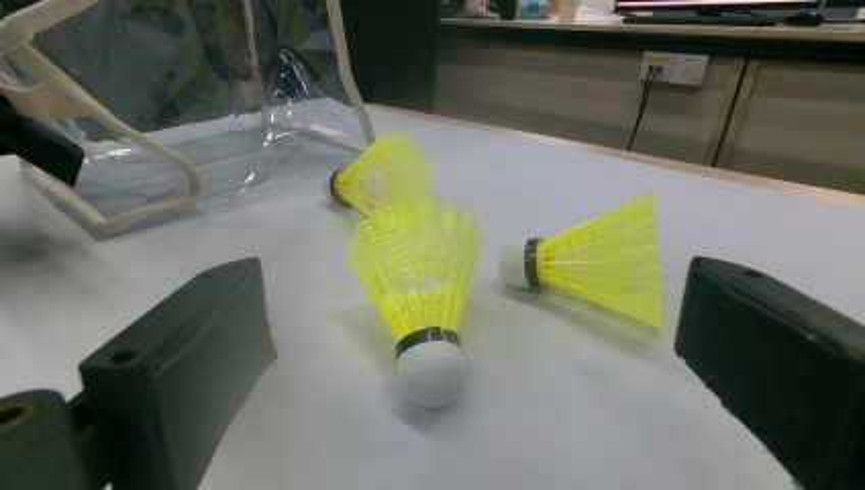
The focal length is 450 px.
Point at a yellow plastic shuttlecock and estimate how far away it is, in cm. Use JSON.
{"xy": [592, 262], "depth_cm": 20.4}
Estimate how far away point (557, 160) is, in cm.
43.6
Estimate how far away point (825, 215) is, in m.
0.321
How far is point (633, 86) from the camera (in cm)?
130.7
